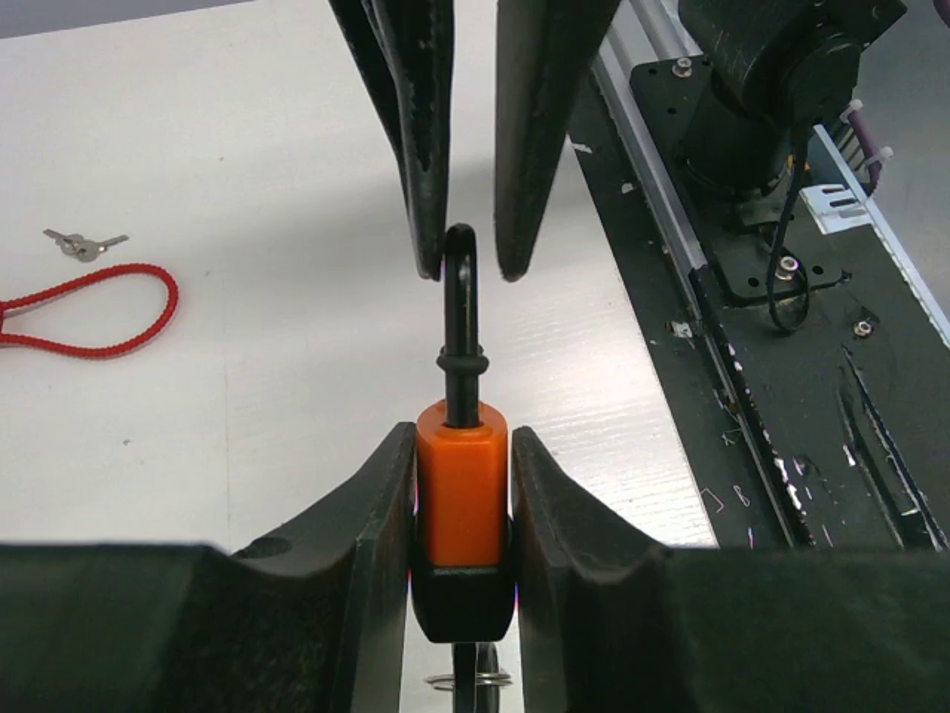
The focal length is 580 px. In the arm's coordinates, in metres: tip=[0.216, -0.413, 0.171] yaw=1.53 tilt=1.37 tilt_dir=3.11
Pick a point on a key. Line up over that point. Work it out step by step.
Key: at (91, 248)
Where the gripper would land: (463, 437)
Offset right in the picture ≈ -0.249 m
Offset up in the picture ≈ 0.184 m
Picture right, in the arm's axes = (cos(yaw), sin(yaw)) = (cos(1.53), sin(1.53)) = (0.041, 0.999)
Picture up, in the arm's axes = (-sin(yaw), cos(yaw)) = (-0.999, 0.041)
Move = offset right × picture right + offset up × picture up = -0.249 × (0.041, 0.999) + 0.184 × (-0.999, 0.041) = (-0.194, -0.241) m
Goal = tip + move = (0.216, -0.413) + (-0.194, -0.241) = (0.022, -0.654) m
Distance to move = √((-0.194)² + (-0.241)²) = 0.309 m
Lined up before the move (within 0.02 m)? 0.309 ≥ 0.02, so no
